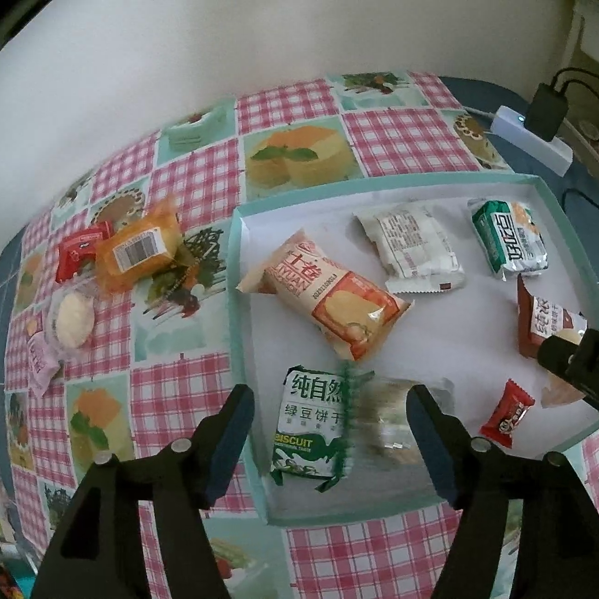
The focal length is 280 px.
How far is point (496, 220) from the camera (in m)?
0.186
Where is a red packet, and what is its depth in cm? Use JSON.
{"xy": [514, 402], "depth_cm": 15.7}
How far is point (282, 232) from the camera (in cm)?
22.9
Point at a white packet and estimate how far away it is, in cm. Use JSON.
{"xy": [415, 250], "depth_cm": 19.3}
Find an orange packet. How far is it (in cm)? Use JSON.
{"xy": [353, 313], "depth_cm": 16.7}
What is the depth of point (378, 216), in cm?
21.5
